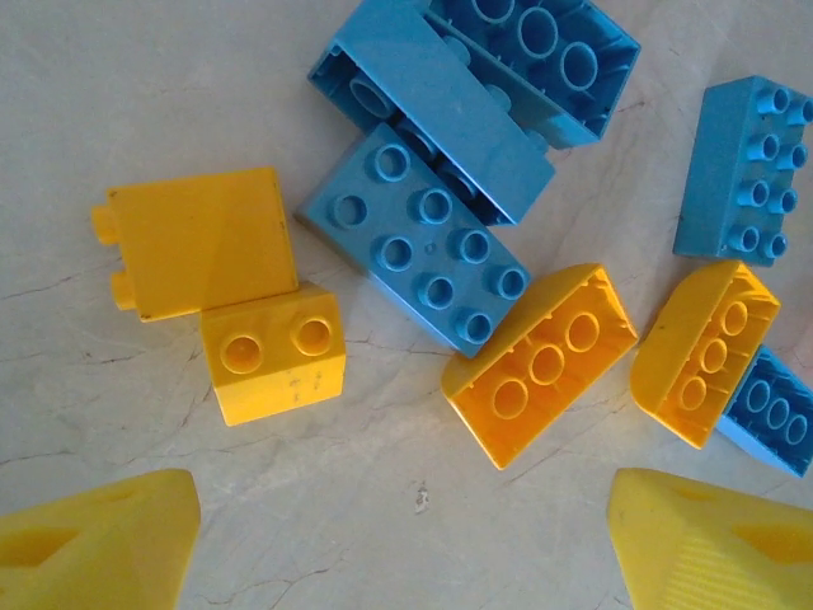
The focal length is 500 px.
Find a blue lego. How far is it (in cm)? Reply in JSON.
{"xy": [750, 149], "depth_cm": 17.3}
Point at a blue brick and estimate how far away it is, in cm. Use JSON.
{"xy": [382, 210], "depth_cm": 12.9}
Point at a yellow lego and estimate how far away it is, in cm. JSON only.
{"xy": [568, 329], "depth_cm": 15.4}
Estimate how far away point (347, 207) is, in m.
0.125
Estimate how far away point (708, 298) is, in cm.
17.7
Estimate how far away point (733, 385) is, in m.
0.183
